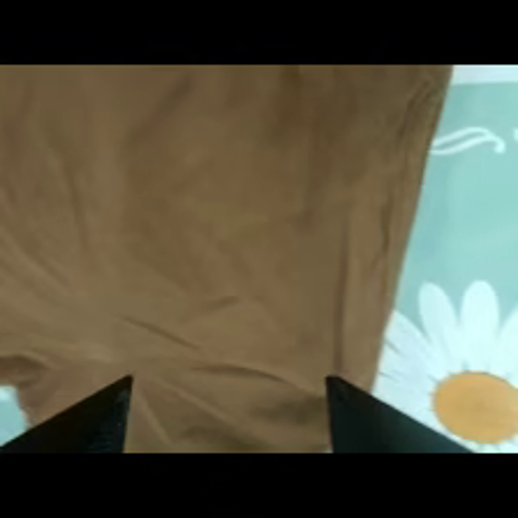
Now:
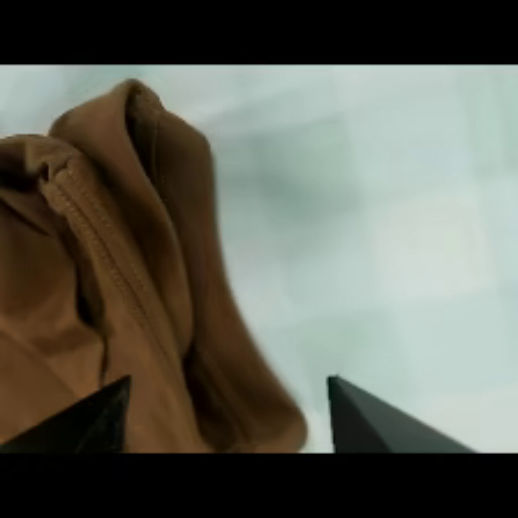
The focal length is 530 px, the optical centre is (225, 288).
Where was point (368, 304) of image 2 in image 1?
out of view
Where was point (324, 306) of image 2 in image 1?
out of view
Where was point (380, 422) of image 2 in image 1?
on the gripper
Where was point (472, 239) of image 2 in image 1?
out of view
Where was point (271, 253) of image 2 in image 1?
out of view
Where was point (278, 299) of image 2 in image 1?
out of view
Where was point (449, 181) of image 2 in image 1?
out of view
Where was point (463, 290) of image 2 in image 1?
out of view
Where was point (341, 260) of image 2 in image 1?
out of view
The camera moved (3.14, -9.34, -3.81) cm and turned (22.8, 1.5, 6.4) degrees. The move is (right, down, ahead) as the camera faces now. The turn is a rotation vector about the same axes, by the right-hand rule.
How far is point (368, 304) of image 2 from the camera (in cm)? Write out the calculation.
Same point in image 1: out of view, so can't triangulate
Depth by eye ≈ 22.4 cm
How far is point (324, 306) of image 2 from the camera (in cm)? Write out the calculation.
Same point in image 1: out of view, so can't triangulate
Depth by eye ≈ 23.1 cm
